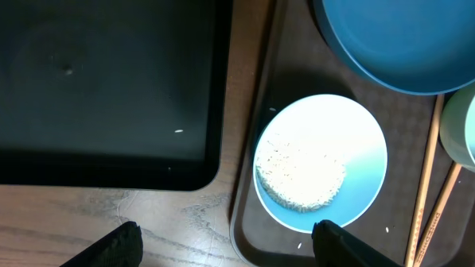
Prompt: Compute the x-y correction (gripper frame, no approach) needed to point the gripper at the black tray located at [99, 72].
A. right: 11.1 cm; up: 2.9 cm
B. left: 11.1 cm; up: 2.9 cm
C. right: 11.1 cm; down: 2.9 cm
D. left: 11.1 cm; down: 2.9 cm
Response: B.

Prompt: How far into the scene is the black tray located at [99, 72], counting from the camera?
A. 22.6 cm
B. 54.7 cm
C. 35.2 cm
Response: A.

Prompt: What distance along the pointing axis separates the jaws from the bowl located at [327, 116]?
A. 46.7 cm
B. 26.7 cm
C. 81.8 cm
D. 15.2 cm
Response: D.

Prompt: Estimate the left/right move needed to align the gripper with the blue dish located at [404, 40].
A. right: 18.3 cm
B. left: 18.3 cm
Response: A.

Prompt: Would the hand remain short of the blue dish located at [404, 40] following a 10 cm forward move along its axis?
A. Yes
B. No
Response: A.

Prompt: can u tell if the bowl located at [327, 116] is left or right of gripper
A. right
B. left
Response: A.

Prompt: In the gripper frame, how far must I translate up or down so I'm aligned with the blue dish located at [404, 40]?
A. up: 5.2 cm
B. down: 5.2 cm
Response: A.

